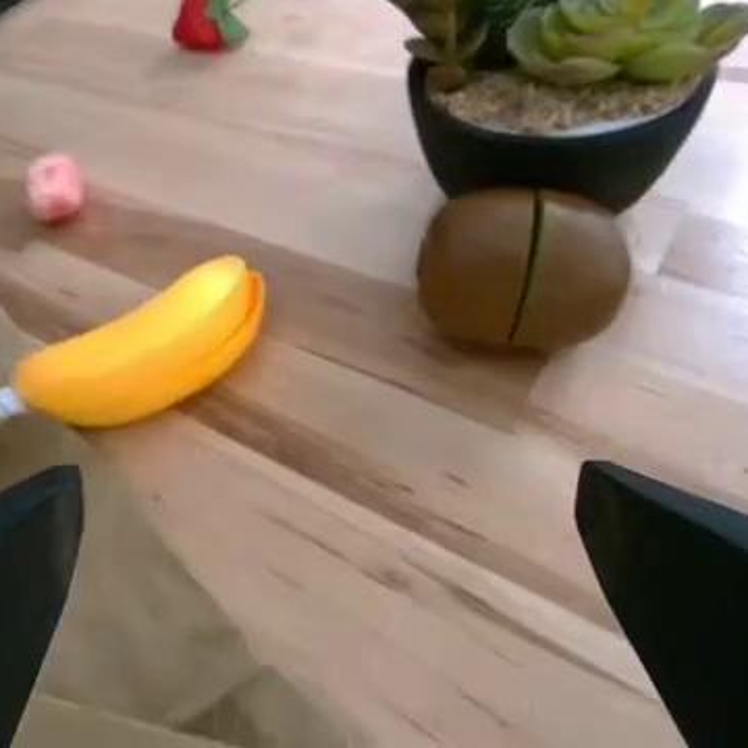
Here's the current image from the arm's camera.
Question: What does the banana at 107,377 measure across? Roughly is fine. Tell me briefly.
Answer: Maybe 3 centimeters.

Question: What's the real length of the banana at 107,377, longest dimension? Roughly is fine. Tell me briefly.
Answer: That's around 9 centimeters.

